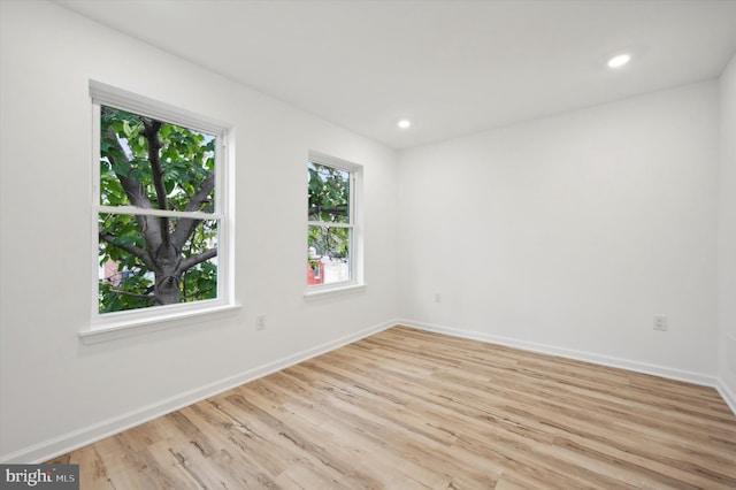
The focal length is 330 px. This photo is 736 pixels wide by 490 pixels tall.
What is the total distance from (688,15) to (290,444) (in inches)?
135

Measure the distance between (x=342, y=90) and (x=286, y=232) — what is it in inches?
54.1

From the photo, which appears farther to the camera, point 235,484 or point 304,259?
point 304,259

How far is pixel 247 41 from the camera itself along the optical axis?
220 cm

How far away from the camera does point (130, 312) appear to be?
219cm

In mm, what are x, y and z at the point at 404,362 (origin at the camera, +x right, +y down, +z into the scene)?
(352, 1147, 3189)

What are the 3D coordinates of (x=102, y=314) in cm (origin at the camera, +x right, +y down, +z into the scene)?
(-168, 44, 208)

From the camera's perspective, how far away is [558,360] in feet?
10.6

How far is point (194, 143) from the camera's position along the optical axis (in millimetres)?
2592

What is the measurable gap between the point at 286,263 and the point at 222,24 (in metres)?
1.89

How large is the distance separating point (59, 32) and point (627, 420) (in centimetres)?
417

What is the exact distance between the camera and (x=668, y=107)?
2836mm

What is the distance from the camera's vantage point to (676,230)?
2803mm

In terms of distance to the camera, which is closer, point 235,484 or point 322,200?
point 235,484

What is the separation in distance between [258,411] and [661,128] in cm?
402

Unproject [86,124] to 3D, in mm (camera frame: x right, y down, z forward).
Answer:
(-1667, -712, 1943)

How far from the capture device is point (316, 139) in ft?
11.3

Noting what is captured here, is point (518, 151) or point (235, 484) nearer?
point (235, 484)

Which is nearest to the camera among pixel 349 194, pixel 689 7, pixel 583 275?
pixel 689 7

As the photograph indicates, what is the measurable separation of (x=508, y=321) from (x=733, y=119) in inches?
96.5

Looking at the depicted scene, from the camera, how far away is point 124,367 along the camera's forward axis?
2074mm

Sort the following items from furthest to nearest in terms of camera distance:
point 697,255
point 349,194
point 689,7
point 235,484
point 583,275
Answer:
1. point 349,194
2. point 583,275
3. point 697,255
4. point 689,7
5. point 235,484

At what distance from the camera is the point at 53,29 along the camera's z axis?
1827mm
